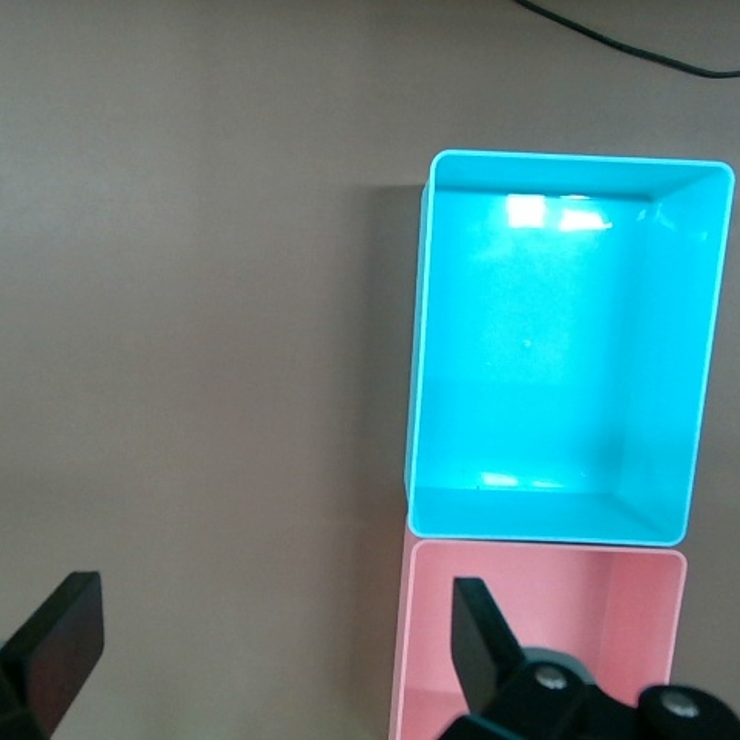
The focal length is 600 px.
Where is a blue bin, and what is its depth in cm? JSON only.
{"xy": [569, 281], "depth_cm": 57.7}
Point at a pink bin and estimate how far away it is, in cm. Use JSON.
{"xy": [603, 605], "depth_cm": 62.0}
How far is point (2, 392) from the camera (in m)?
0.60
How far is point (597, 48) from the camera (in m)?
0.55
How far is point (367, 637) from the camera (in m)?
0.63
